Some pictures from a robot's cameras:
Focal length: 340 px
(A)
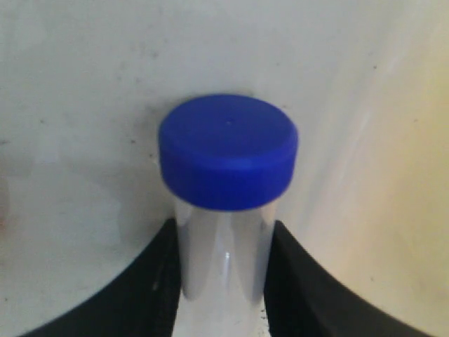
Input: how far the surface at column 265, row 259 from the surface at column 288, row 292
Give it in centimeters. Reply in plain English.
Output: I'd say 2.2cm.
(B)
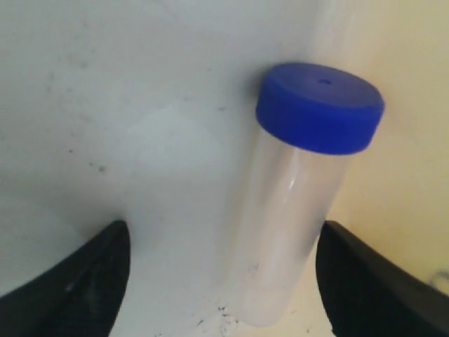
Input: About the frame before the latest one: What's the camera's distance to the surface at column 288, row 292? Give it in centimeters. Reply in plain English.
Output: Estimated at 7.9cm.
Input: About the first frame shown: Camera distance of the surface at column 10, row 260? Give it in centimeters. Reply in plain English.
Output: About 10.5cm.
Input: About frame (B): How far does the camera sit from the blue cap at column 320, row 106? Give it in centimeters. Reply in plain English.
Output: Depth: 8.4cm.
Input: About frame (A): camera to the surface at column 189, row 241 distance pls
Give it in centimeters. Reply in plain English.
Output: Roughly 9.5cm.
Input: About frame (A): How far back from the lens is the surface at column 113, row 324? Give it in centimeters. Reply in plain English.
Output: Around 6.3cm.
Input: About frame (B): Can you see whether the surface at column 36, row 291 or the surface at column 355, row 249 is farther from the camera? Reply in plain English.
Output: The surface at column 355, row 249, I'd say.
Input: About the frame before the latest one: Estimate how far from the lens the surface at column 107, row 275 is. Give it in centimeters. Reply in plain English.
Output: Somewhere near 11.8cm.
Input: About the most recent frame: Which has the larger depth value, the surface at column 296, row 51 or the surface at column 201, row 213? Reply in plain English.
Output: The surface at column 201, row 213 is deeper.
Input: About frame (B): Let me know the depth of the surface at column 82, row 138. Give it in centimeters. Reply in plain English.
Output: Roughly 8.8cm.
